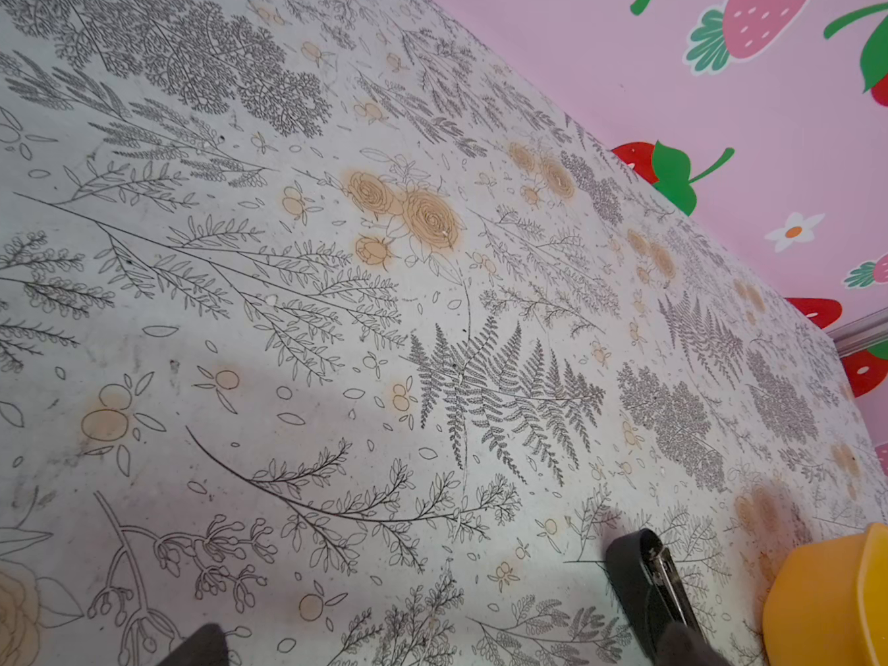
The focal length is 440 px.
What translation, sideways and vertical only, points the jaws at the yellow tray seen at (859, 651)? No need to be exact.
Adjust 25 cm to the right and 16 cm down.

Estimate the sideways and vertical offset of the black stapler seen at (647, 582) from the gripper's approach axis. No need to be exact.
The in-plane displacement from the gripper axis to the black stapler seen at (647, 582) amounts to 11 cm to the right and 10 cm down.

